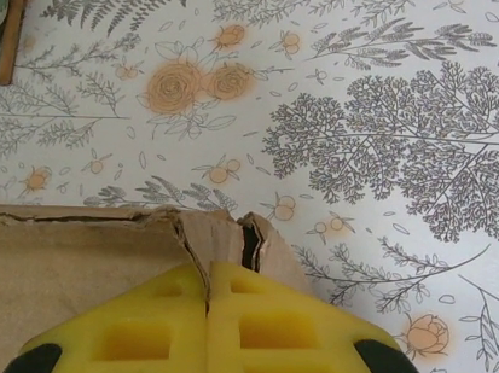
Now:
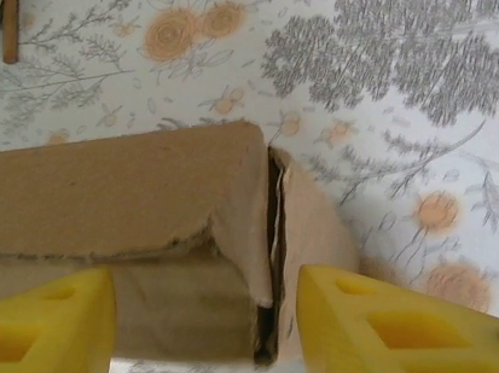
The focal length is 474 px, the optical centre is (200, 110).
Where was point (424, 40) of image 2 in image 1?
[436, 144]
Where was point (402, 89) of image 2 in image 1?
[407, 193]
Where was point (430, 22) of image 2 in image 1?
[444, 126]
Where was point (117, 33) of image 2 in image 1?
[119, 74]
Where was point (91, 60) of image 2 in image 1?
[86, 99]
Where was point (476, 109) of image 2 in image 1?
[482, 230]
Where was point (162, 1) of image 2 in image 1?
[170, 50]
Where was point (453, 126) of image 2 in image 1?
[456, 244]
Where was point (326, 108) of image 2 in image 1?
[325, 198]
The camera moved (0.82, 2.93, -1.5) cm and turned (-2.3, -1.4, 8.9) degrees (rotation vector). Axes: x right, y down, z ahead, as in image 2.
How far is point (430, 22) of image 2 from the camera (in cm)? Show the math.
Same point in image 1: (444, 126)
Lens distortion: small
Without the rotation = (444, 126) rotated by (2.3, 1.4, -8.9) degrees = (457, 68)
Shift in y = 68 - 22 = 46 px
Pixels from centre = 68 - 110 = -42 px
Depth = (focal length * move down - pixels from centre * move ahead) / shift = (474 * 2.93 - (-42) * (-1.5)) / 46 = (1388.82 - 63) / 46 = 1325.82 / 46 = 28.8 cm
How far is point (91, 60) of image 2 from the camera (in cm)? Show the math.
Same point in image 1: (86, 99)
Lens distortion: small
Without the rotation = (86, 99) rotated by (2.3, 1.4, -8.9) degrees = (96, 97)
Shift in y = 97 - 60 = 37 px
Pixels from centre = 97 - 110 = -13 px
Depth = (focal length * move down - pixels from centre * move ahead) / shift = (474 * 2.93 - (-13) * (-1.5)) / 37 = (1388.82 - 19.5) / 37 = 1369.32 / 37 = 37.0 cm
